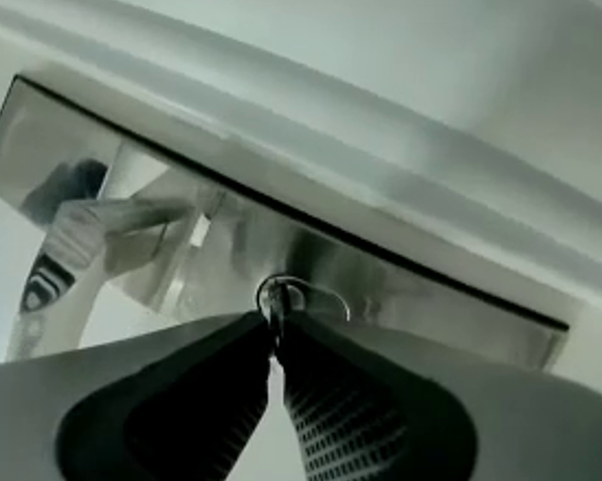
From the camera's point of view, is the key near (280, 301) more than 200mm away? no
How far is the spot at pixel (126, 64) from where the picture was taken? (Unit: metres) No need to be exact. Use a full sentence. Measured from the camera, the spot at pixel (126, 64) is 0.11m away.
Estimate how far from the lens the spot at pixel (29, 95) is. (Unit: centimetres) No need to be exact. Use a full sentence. The depth of the spot at pixel (29, 95) is 14cm.
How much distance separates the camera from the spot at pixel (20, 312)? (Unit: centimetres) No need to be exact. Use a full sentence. The depth of the spot at pixel (20, 312) is 9cm.
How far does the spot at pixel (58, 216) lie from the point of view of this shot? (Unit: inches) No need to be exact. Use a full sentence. In this image, the depth of the spot at pixel (58, 216) is roughly 4in.
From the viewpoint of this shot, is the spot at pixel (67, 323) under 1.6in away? no
